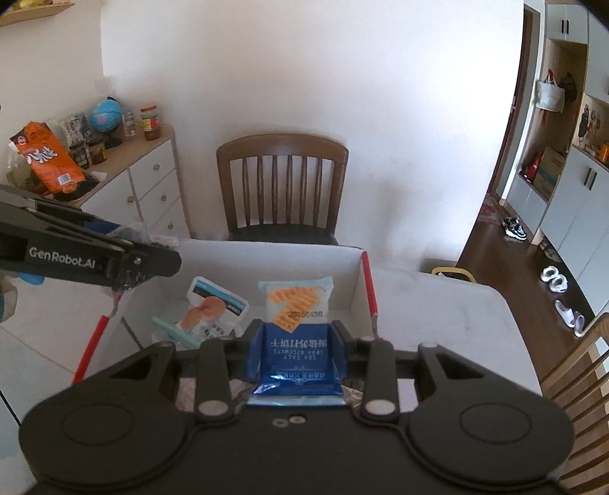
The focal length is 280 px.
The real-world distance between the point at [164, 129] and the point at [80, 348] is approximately 95.7 cm.
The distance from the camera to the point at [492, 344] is 34.5 cm.
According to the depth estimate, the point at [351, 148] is 96.0 cm from the camera.
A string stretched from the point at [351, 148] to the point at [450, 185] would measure 42.8 cm.
